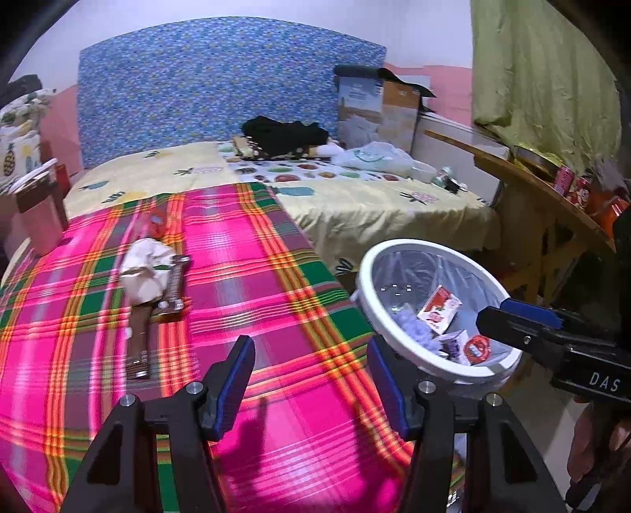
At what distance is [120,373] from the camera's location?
0.461ft

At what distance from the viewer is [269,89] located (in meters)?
1.057

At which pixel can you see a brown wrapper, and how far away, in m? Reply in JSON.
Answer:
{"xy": [175, 284], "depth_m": 0.211}

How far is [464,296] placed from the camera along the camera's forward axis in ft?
1.126

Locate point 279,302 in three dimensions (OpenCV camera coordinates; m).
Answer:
(-0.032, 0.024, 0.231)

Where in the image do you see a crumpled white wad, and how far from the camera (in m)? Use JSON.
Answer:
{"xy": [145, 272], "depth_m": 0.189}

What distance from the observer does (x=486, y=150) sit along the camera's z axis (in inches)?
31.92

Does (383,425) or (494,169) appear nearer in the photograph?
(383,425)

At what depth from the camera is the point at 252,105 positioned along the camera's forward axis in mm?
1094

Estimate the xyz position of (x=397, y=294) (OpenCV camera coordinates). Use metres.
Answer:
(0.137, 0.029, 0.378)

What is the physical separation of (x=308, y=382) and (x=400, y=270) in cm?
25.9

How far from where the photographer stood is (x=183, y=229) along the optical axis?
30.8 cm

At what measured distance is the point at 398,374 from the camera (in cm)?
8.4

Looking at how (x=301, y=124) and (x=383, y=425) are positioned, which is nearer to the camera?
(x=383, y=425)

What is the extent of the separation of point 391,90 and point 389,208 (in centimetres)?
77.3

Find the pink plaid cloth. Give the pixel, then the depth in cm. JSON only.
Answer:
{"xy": [245, 276], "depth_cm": 25.3}

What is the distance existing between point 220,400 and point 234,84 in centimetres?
146.8

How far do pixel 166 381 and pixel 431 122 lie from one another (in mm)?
1541

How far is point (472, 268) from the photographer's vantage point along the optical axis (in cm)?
32.7

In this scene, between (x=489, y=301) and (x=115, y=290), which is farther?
(x=489, y=301)
